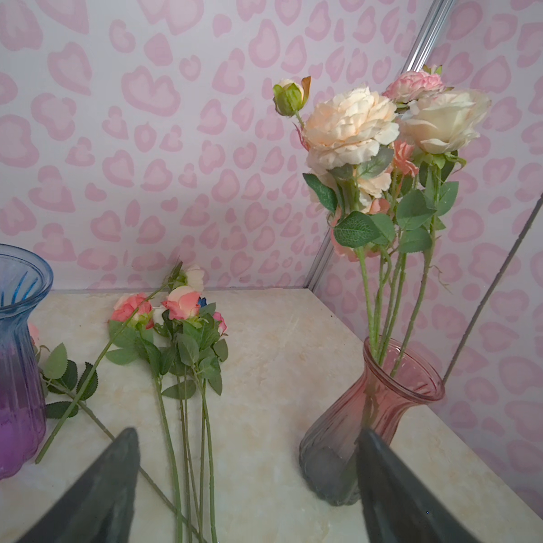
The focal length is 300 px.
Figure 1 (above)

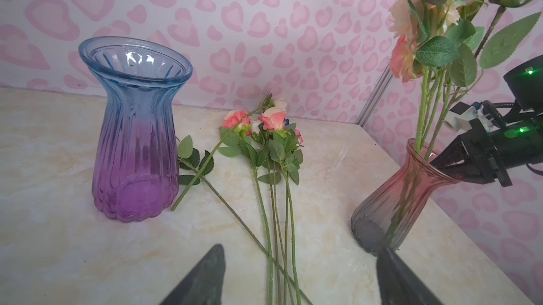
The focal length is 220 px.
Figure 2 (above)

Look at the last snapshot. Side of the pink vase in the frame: right.
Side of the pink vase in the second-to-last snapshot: right.
